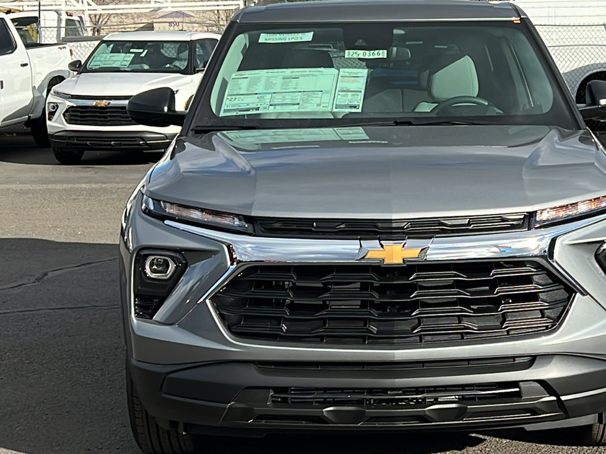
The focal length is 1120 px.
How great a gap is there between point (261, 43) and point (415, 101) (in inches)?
32.6

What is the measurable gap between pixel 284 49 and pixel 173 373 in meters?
2.12

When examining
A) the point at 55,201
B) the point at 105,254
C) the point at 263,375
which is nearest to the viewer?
the point at 263,375

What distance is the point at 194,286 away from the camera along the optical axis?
3577mm

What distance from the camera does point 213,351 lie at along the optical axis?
3554 mm

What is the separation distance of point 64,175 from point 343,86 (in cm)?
969

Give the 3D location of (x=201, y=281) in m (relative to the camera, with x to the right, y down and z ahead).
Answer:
(-0.32, 0.17, 3.57)

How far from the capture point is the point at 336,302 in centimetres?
351

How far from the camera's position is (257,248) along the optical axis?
350 cm

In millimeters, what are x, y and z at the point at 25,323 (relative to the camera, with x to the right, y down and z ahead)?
(-1578, 551, 6515)

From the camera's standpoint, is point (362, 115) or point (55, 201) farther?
point (55, 201)

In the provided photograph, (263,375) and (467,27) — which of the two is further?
(467,27)

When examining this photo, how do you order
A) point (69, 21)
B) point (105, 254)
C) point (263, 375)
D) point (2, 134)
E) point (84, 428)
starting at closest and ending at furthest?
point (263, 375) < point (84, 428) < point (105, 254) < point (2, 134) < point (69, 21)

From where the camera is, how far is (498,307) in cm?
350

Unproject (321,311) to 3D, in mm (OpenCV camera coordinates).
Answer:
(60, 267, 3519)

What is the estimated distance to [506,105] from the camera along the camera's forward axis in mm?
4929

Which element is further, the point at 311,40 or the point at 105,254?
the point at 105,254

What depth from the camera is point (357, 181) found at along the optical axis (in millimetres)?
3698

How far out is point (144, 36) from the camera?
16.2 metres

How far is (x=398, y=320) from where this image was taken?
349 centimetres

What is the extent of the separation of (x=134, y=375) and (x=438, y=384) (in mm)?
1017

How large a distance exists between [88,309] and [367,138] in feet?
9.79

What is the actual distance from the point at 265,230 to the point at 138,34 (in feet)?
44.0
